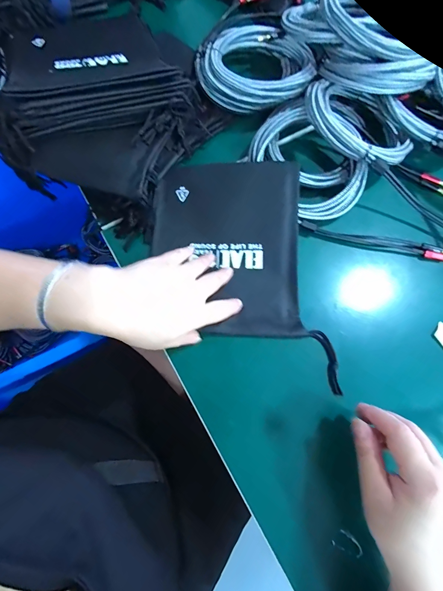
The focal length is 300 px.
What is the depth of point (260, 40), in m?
0.400
